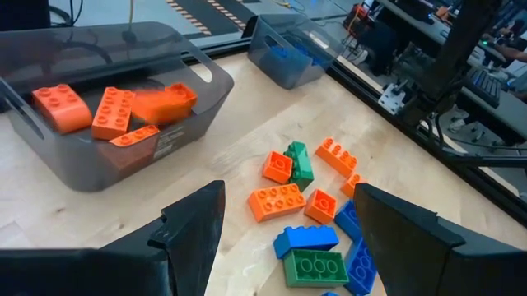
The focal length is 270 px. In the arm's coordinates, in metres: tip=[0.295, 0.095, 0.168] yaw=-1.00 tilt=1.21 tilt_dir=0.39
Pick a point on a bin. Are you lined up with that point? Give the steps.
Bin: at (165, 104)
Spot straight below the gripper: below the image
Gap right in the image ~ -0.082 m
Gap up in the image ~ 0.194 m
Image right, in the arm's axes = (cos(yaw), sin(yaw)) = (cos(-1.00), sin(-1.00)) = (0.540, -0.841)
Image up, in the arm's axes = (-sin(yaw), cos(yaw)) = (0.841, 0.540)
Move = gap right * image right + gap up * image up = -0.082 * (0.540, -0.841) + 0.194 * (0.841, 0.540) = (0.119, 0.174) m
New position = tip + move = (0.295, 0.095) + (0.119, 0.174) = (0.414, 0.269) m
Length of the move = sqrt(0.119**2 + 0.174**2) = 0.211 m
Lined up (within 0.02 m)? 0.211 >= 0.02, so no
